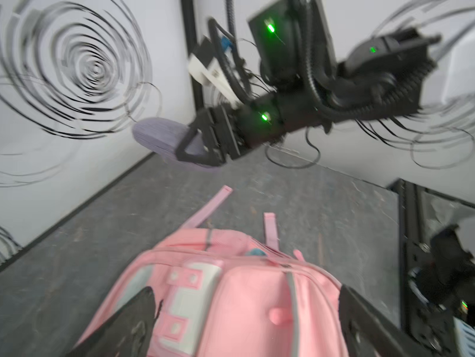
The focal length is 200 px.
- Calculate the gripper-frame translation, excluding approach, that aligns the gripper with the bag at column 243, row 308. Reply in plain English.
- I'd say 0.4 centimetres to the left and 16.5 centimetres down.
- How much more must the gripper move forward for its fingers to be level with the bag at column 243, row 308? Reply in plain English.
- About 10.0 centimetres along the axis.
